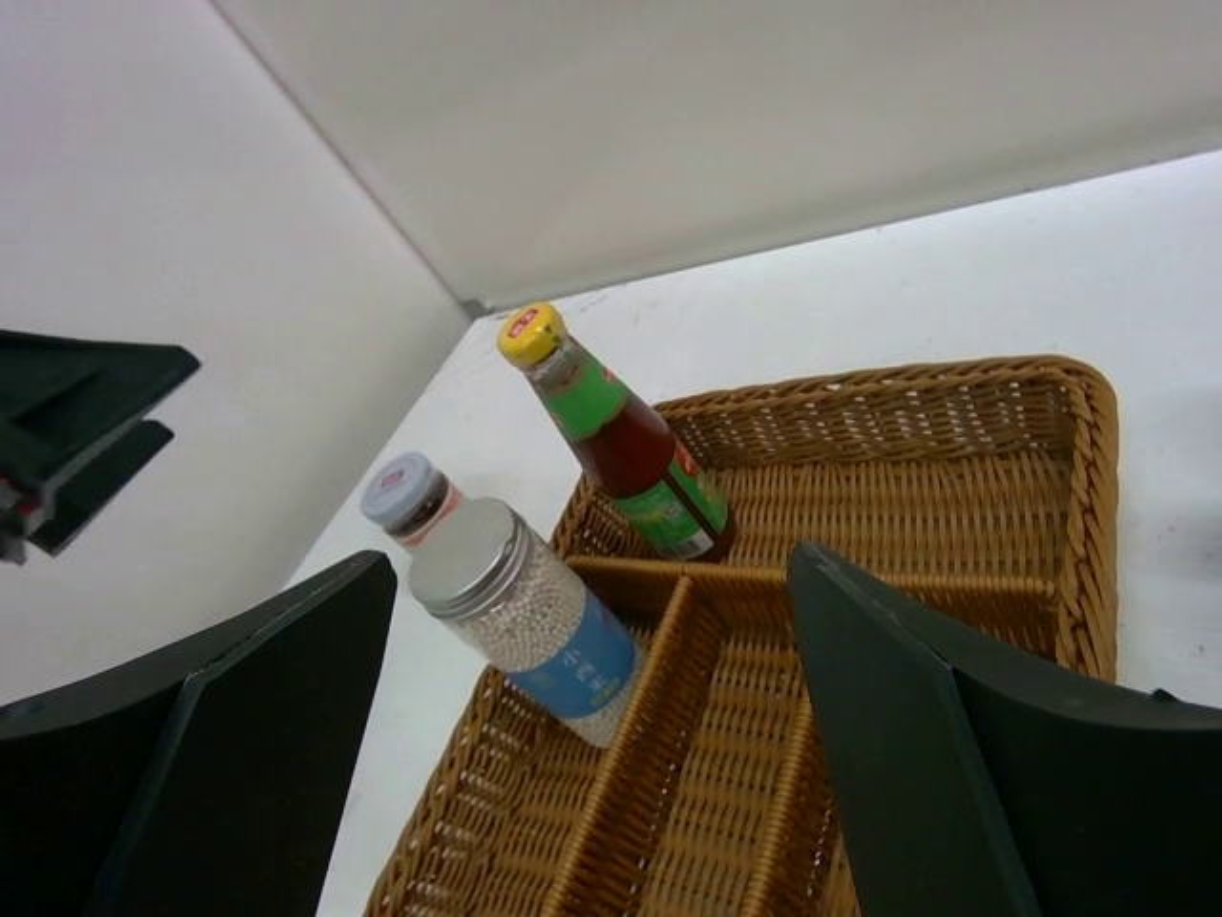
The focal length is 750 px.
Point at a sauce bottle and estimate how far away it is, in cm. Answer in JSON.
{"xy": [621, 440], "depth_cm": 38.3}
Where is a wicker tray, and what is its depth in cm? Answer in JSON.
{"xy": [961, 478], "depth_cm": 39.5}
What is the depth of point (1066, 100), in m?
0.498
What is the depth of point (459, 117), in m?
0.741
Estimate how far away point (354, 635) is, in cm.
12.6
